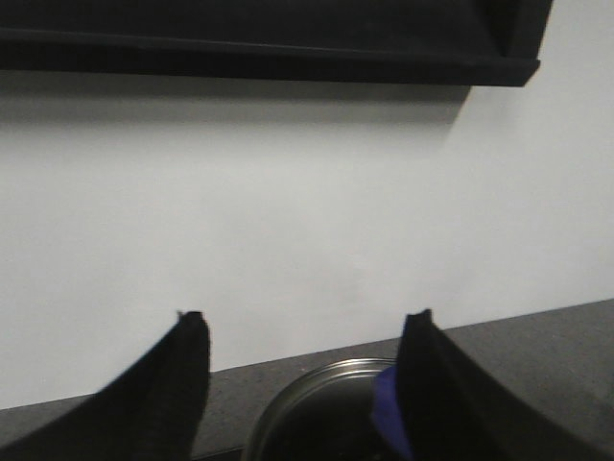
Prompt: How far do you reckon the surface at (36, 334) is from the surface at (360, 335) in cm? No need to be exact. Write numbers in words.
Response: Thirty-two centimetres

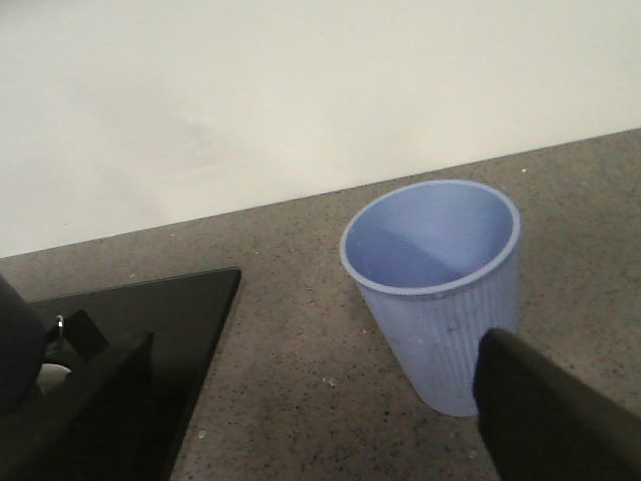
Prompt: How far do you reckon the surface at (627, 442) is from the surface at (598, 126) in cm? No need to be exact. Write numbers in words.
Response: Forty-four centimetres

